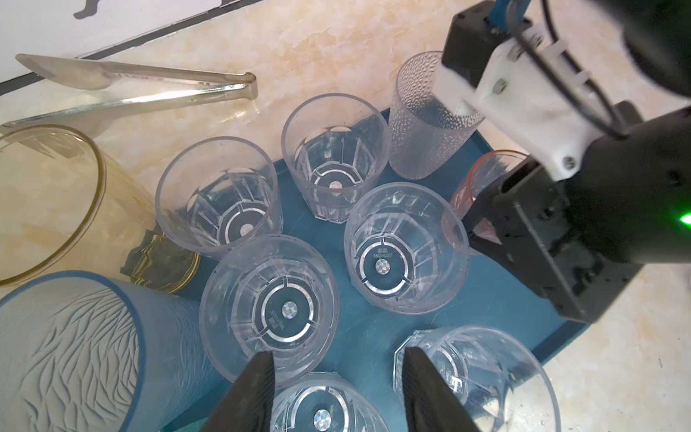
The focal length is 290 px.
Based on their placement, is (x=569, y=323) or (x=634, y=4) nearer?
(x=634, y=4)

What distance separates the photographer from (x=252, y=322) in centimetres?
24.8

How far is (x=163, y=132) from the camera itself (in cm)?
31.5

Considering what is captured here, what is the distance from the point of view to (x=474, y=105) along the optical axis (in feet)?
0.519

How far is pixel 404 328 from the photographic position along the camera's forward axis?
26.4 centimetres

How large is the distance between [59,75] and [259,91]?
0.216 metres

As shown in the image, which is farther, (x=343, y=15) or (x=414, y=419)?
(x=343, y=15)

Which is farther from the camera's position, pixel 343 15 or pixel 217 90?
pixel 343 15

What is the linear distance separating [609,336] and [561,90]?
259mm

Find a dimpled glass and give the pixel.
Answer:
(423, 127)

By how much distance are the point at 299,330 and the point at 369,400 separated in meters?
0.078

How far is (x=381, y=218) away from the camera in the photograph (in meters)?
0.253

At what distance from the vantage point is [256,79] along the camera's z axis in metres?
0.321

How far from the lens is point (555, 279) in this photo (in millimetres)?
139

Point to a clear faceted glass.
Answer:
(321, 422)

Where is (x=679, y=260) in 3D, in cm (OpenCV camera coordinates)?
(12.9, 1.6, 11.7)

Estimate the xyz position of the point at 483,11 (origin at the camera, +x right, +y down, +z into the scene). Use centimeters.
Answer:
(7.9, -11.0, 16.4)

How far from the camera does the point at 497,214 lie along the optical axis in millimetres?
152

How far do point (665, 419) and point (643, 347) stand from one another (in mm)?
52
